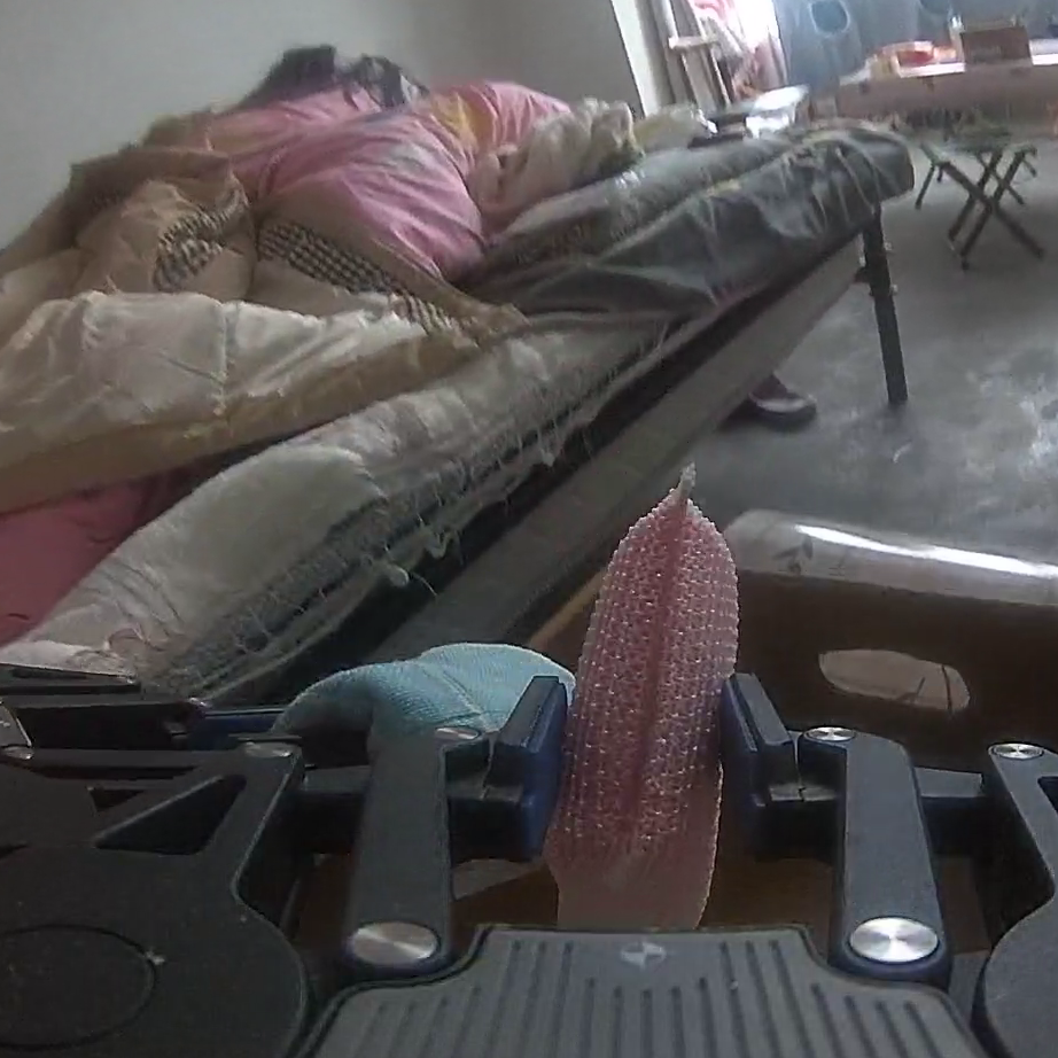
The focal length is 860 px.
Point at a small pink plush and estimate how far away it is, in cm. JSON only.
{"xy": [628, 855], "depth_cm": 11.2}
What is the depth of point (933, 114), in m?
2.195
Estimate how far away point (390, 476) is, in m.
0.621
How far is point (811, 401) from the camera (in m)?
1.564
